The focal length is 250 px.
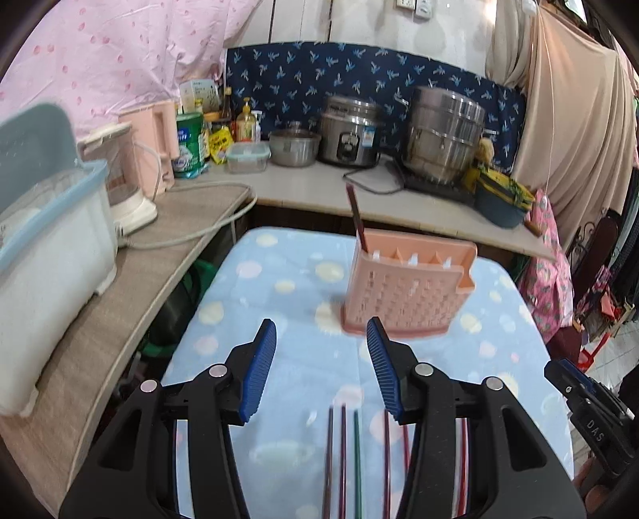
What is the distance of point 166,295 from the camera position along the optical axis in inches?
12.31

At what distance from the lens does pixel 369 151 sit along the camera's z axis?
0.821 m

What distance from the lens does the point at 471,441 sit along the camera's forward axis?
5.2cm

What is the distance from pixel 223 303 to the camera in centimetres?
38.1

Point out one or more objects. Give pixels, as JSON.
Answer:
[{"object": "tabletop", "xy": [280, 319]}]

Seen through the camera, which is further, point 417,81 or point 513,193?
point 417,81

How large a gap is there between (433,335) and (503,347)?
155 mm

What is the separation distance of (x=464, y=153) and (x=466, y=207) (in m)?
0.196

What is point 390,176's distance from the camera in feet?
2.827

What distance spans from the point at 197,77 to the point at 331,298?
1.061m

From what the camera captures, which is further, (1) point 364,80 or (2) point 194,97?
(1) point 364,80

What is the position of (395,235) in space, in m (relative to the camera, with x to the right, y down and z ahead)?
(0.103, -0.032, 0.327)

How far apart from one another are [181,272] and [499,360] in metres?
0.557

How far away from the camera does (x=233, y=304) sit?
15.08 inches

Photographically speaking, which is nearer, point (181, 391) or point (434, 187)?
point (181, 391)

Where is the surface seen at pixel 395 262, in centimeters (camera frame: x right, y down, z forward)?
(8.7, 0.4, 27.5)

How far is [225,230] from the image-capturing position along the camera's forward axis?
25.64 inches

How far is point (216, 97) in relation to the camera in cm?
88.3
